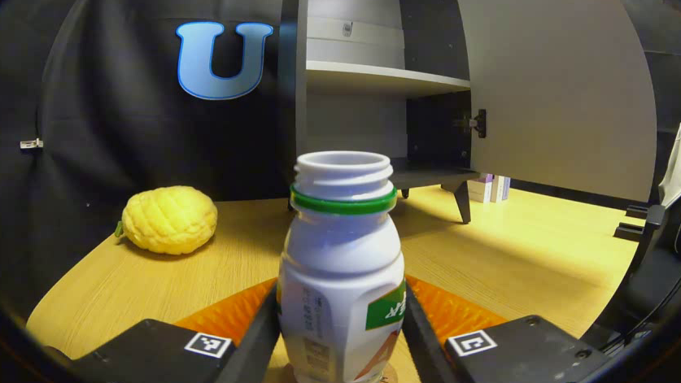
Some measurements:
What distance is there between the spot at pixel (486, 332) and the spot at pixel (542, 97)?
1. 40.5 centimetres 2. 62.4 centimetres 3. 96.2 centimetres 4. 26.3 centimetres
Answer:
1.
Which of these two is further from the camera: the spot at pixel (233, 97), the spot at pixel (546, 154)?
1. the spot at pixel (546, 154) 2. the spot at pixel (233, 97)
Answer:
2.
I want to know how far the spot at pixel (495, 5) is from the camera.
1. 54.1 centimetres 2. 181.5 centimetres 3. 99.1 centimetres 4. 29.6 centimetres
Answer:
4.
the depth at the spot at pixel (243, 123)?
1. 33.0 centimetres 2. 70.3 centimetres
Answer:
2.
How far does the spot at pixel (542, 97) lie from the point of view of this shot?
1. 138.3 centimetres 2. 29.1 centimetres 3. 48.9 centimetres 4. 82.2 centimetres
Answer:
2.
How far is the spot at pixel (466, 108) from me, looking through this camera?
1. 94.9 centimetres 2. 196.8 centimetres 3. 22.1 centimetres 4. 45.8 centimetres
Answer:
4.
